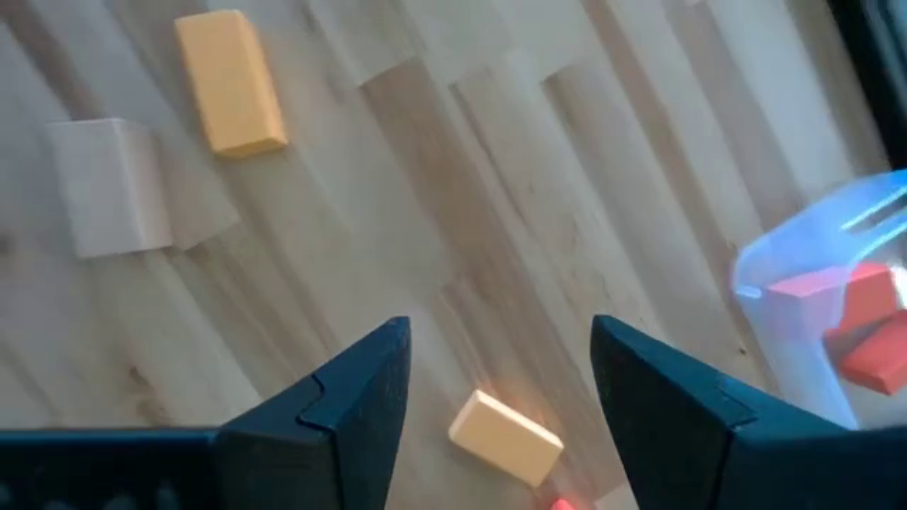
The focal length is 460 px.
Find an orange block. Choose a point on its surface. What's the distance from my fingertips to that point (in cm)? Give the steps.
Where the fingertips would meet: pixel (507, 334), depth ≈ 10.9 cm
Orange block: pixel (506, 435), depth ≈ 26.3 cm
Ahead = object depth − fingertip depth = 26.3 − 10.9 = 15.4 cm
Right of the fingertips ≈ 1.5 cm
Down from the fingertips ≈ 8.4 cm
Distance = √(ahead² + right² + down²) = √(15.4² + 1.5² + 8.4²) = 17.6 cm
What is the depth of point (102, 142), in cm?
20.4
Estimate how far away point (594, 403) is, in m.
0.29
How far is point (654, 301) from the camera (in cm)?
28.5
